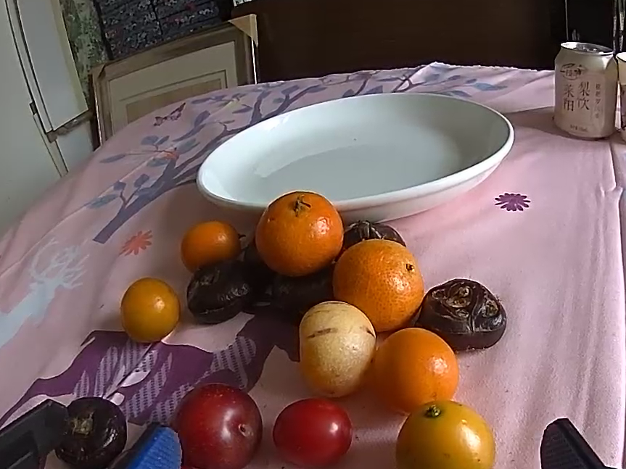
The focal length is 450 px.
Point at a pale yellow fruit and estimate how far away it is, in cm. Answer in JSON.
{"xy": [336, 347], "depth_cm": 18.1}
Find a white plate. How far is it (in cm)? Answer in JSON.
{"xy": [360, 153], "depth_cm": 38.6}
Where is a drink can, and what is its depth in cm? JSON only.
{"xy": [583, 88], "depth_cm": 34.5}
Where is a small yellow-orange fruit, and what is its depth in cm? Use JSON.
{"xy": [444, 449], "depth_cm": 14.3}
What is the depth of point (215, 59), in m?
1.132
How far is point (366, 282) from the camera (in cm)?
20.7
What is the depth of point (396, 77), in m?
0.556
